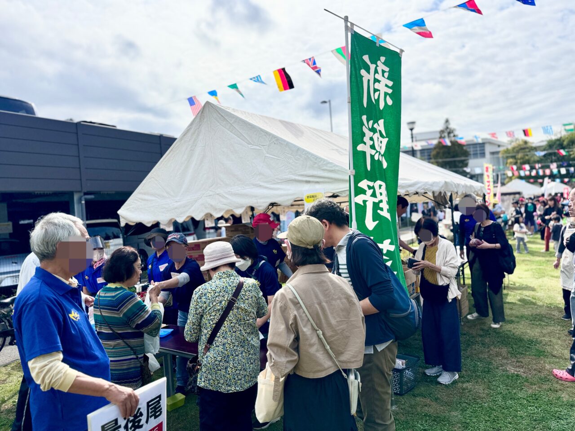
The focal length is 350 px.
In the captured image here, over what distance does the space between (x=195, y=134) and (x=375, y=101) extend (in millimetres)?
2936

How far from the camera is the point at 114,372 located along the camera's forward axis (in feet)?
7.89

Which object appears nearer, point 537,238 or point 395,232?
point 395,232

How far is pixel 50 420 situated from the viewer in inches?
61.3

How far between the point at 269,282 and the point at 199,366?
96cm

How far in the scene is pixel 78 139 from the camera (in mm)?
12508

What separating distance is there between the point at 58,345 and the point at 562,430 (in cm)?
373

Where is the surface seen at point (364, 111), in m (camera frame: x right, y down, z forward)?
(0.69, -0.93, 3.18)

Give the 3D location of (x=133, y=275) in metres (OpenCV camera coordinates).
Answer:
(-1.04, 0.40, 2.39)

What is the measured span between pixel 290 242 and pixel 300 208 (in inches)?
234

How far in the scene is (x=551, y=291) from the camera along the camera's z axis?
718 centimetres

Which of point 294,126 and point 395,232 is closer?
point 395,232

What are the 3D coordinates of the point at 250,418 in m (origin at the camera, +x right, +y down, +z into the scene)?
(-0.26, 1.42, 2.48)

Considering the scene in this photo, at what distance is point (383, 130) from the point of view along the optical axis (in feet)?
10.9

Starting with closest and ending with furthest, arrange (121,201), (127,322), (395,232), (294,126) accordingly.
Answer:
(127,322)
(395,232)
(294,126)
(121,201)

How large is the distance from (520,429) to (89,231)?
36.1 feet

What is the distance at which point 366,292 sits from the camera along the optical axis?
7.46 feet

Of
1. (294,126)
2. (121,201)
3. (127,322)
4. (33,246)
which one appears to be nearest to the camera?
(33,246)

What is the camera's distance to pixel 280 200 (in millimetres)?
4066

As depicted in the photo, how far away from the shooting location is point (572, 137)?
31.0 metres

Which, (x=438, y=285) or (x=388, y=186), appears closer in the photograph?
(x=388, y=186)

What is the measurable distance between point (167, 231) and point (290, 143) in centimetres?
199

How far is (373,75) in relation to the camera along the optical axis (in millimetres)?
3271
